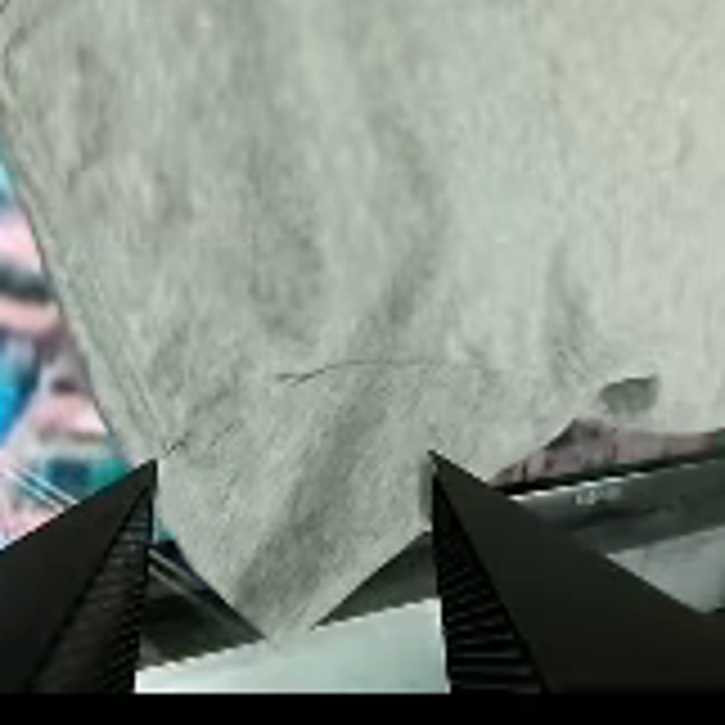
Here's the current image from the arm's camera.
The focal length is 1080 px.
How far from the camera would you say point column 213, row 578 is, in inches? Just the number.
12.4
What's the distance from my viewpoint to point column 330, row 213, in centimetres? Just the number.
31.7
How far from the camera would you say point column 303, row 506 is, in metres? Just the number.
0.333
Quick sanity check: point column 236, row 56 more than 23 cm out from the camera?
Yes
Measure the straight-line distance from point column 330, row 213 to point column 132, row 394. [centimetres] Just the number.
8.0
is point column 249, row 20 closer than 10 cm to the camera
No
